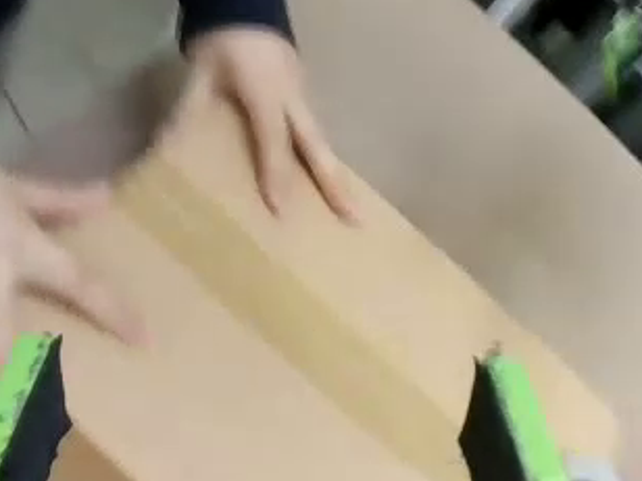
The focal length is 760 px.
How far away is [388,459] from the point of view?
386 millimetres

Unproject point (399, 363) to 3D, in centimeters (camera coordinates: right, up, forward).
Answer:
(4.5, -6.9, 42.4)

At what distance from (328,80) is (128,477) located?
0.461m

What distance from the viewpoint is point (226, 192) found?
42.5 cm

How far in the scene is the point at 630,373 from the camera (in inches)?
26.80

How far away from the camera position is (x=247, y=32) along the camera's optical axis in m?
0.456

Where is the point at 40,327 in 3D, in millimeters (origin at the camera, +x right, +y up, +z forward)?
(-126, -42, 327)

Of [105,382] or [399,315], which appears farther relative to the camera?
[399,315]

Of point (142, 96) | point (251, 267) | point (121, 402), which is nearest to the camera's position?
point (121, 402)

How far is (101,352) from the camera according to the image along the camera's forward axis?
0.338m

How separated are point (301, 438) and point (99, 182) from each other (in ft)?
0.805

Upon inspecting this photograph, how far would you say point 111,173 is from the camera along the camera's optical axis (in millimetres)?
518

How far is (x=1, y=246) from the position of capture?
0.314 m

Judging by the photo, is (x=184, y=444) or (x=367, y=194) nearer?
(x=184, y=444)

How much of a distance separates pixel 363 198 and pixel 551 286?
29.0 cm

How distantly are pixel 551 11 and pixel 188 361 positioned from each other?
2513 millimetres

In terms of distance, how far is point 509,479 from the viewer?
0.115 m

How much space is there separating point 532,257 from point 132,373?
45.7 centimetres

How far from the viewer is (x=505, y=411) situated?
4.86 inches

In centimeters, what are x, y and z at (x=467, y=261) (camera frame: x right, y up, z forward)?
(12.8, -1.9, 65.1)

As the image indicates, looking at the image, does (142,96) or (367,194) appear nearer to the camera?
(367,194)

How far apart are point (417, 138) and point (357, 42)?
12.2 cm

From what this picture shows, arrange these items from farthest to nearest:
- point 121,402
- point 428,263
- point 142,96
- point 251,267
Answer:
point 142,96, point 428,263, point 251,267, point 121,402
